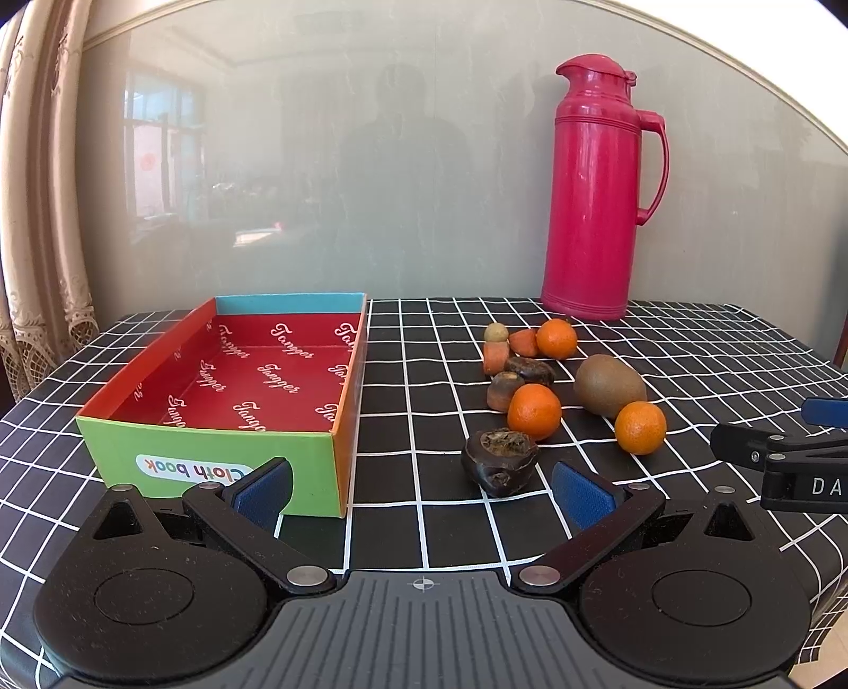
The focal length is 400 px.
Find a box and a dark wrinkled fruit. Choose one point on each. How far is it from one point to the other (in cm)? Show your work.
Box: at (254, 379), depth ≈ 33.9 cm
Dark wrinkled fruit: at (498, 460), depth ≈ 22.0 cm
Offset in the image plane ≈ 20.2 cm
Depth offset = 33.9 − 22.0 = 11.9 cm
Total distance = √(offset in the image plane² + depth offset²) = √(20.2² + 11.9²) = 23.4 cm
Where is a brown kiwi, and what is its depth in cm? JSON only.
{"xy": [608, 383], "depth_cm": 28.0}
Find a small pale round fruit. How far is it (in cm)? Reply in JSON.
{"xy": [496, 331], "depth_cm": 41.2}
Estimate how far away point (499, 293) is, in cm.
62.6
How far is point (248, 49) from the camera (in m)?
0.42
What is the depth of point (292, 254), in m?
0.57
